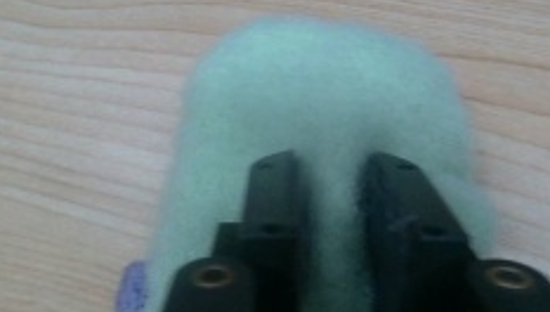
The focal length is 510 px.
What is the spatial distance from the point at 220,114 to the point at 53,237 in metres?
0.060

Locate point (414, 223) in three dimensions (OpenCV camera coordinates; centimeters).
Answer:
(1.9, 0.9, 7.1)

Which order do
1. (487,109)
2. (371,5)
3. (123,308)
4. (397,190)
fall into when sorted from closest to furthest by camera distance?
(397,190) < (123,308) < (487,109) < (371,5)

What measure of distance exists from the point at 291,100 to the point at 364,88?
0.013 m

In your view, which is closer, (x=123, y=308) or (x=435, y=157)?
(x=435, y=157)

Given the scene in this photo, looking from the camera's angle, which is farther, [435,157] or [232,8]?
[232,8]

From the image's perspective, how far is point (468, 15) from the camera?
0.152 meters

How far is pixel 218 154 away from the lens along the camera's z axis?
9.8 cm

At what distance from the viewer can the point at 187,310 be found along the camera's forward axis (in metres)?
0.060

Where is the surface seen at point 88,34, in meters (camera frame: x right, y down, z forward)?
(-0.059, -0.038, 0.163)

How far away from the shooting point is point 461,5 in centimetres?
15.4

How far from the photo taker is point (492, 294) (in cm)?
6.4

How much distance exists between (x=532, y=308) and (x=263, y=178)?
0.140 ft

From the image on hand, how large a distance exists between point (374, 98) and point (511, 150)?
0.056m

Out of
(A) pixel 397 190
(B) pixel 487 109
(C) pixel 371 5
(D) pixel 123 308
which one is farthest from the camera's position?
(C) pixel 371 5

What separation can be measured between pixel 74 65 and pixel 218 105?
7.7 cm

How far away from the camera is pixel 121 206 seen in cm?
13.0

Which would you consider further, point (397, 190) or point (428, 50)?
point (428, 50)

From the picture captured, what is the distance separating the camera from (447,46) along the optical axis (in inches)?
5.77

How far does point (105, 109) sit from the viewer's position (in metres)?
0.147

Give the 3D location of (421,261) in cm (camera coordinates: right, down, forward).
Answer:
(2.0, 1.4, 6.9)

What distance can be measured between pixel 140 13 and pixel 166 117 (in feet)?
0.141

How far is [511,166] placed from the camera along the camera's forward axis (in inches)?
4.93
